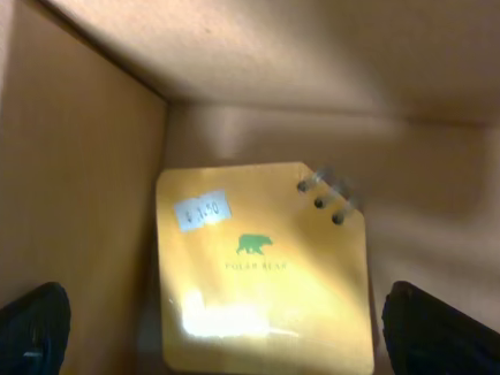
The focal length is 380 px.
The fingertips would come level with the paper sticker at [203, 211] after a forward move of 57 mm.
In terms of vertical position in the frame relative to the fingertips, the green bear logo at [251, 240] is further up.
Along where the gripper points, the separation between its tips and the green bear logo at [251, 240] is 49 mm.
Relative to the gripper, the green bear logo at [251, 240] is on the right.
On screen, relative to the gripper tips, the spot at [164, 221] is higher.
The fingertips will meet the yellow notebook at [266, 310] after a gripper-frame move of 17 mm right, 34 mm down and 36 mm forward.
